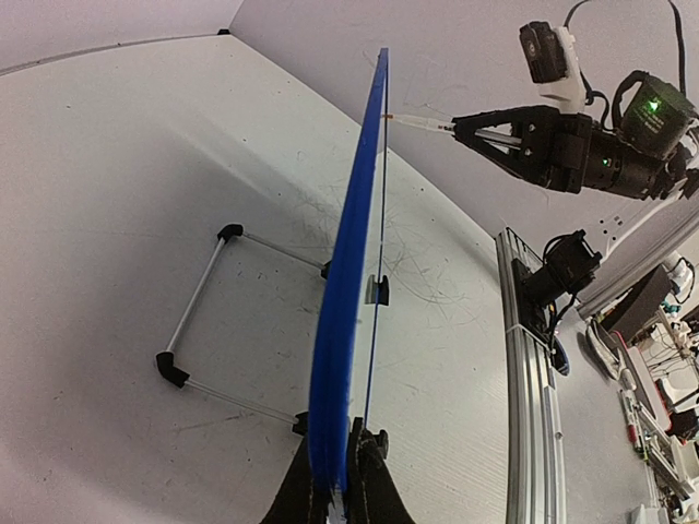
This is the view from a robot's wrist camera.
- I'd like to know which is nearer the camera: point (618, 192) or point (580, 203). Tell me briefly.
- Point (618, 192).
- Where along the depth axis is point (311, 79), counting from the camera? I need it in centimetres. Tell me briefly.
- Approximately 70 centimetres.
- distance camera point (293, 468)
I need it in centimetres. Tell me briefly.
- Maybe 7 centimetres.
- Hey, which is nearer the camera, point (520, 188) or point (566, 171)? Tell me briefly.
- Point (566, 171) is in front.
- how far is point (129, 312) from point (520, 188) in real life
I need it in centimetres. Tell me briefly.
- Roughly 71 centimetres.
